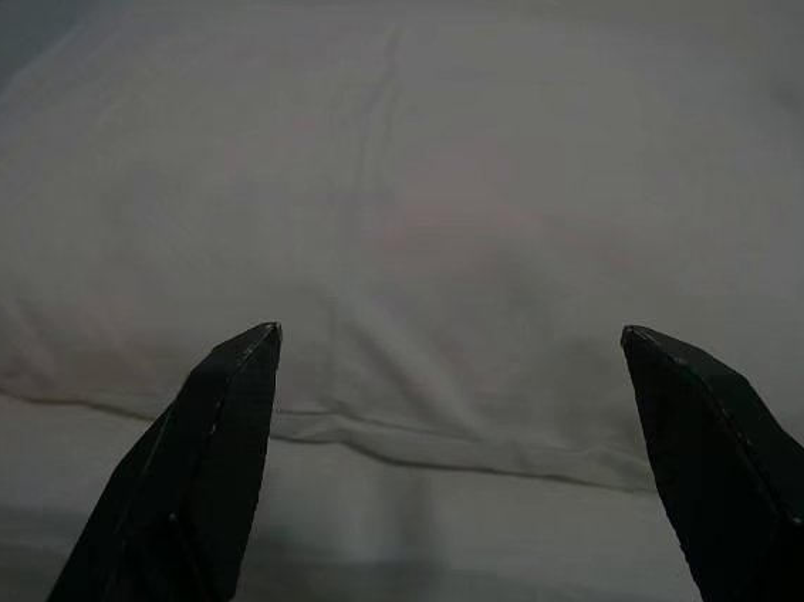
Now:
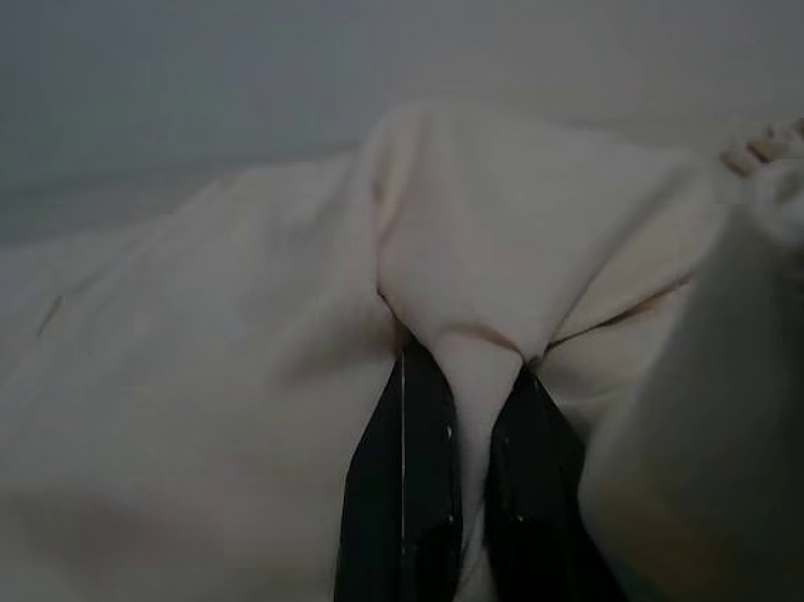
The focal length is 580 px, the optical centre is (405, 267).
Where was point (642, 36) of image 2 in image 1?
out of view
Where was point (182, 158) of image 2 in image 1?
out of view
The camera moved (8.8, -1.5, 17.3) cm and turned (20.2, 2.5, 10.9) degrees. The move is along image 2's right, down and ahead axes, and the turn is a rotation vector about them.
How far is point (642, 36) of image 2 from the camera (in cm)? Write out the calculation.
In image 1: out of view, so can't triangulate
Depth ≈ 78.1 cm
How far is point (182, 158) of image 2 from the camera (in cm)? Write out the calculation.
In image 1: out of view, so can't triangulate
Depth ≈ 81.2 cm
